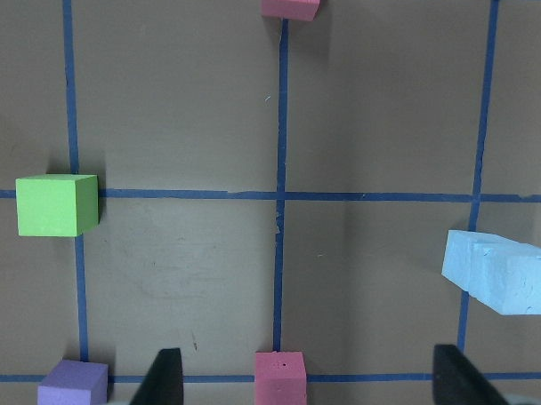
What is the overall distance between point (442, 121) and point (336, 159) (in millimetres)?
133

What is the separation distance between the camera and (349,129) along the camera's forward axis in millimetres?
487

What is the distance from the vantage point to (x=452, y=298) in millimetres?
521

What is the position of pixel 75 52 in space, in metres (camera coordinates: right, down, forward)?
(-0.218, -0.168, 0.463)

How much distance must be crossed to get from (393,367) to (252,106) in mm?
375

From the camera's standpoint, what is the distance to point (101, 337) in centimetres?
50.9

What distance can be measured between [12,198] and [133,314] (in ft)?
0.647

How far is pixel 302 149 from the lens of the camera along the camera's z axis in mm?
488

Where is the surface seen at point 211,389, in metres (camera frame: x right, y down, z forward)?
(-0.075, 0.239, 0.523)

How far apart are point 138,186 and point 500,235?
1.467 ft

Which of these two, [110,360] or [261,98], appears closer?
[261,98]

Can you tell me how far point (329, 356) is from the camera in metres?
0.524

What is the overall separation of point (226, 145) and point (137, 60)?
0.136m

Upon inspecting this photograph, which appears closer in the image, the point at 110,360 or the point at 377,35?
the point at 377,35

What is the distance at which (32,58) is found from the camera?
0.462 m

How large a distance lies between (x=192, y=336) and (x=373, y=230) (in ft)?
0.852

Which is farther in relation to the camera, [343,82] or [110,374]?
[110,374]

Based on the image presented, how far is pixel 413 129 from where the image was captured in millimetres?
489

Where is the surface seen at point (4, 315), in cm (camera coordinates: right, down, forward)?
(-32.3, 13.8, 50.0)

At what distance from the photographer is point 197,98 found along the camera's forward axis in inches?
18.71

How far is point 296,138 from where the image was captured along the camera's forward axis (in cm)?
48.6
